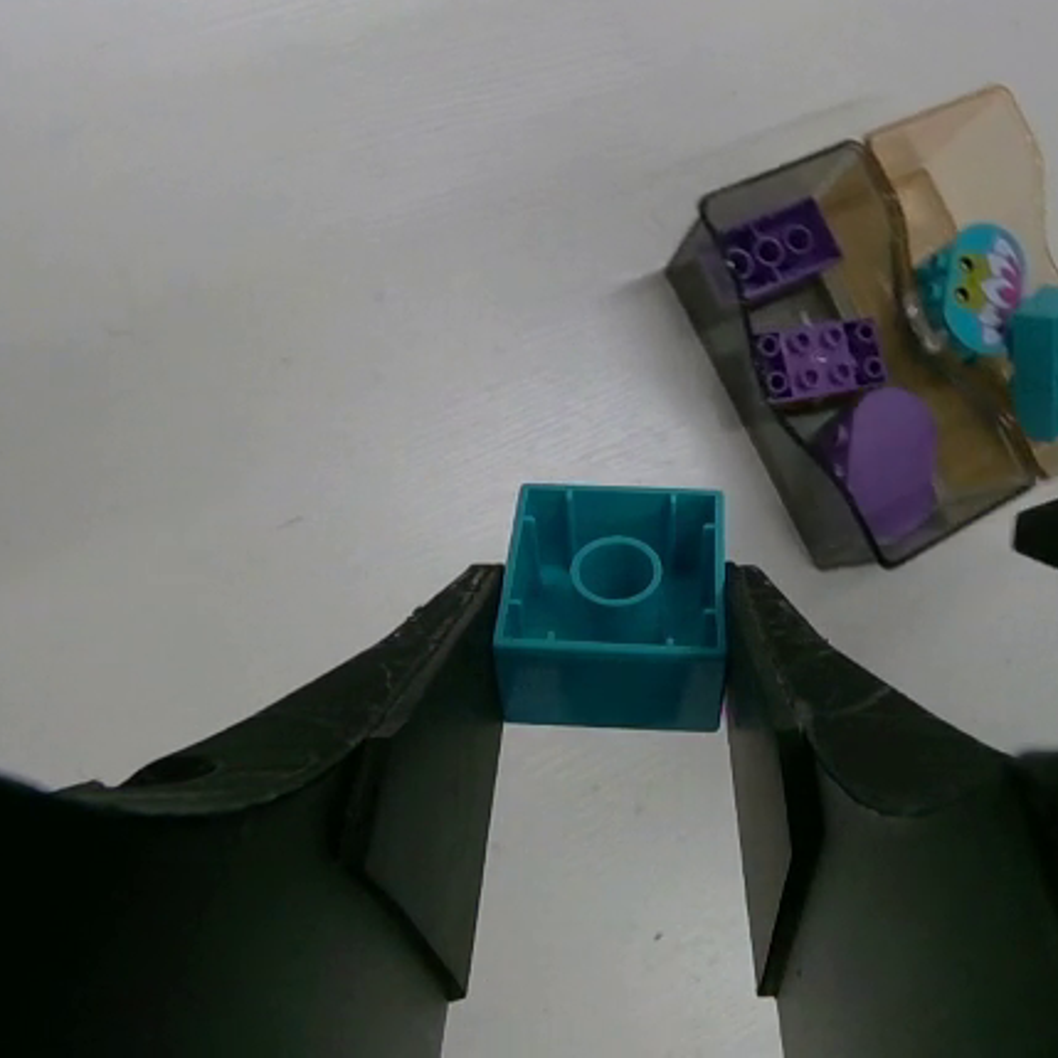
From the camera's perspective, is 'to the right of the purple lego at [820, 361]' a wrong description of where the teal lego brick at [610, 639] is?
Yes
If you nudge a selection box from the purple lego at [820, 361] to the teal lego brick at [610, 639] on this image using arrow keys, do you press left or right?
Left
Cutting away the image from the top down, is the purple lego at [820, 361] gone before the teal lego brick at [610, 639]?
Yes
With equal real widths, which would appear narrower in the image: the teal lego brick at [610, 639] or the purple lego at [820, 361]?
The purple lego
